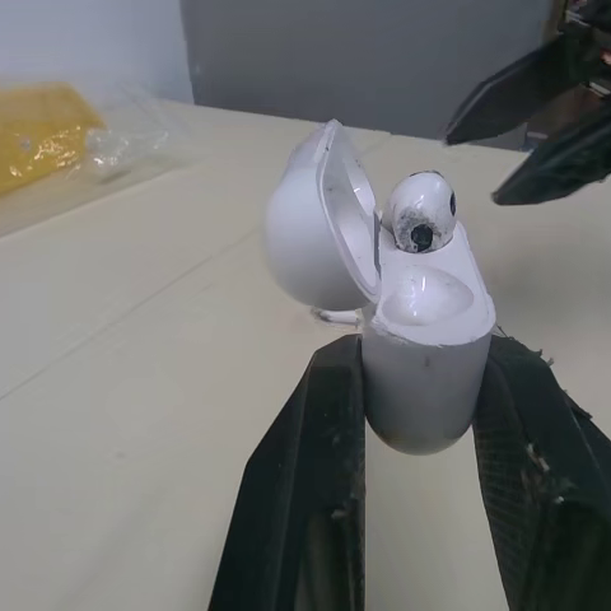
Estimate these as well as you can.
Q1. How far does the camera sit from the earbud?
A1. Around 8.3 cm

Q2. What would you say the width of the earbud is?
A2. Around 1.2 cm

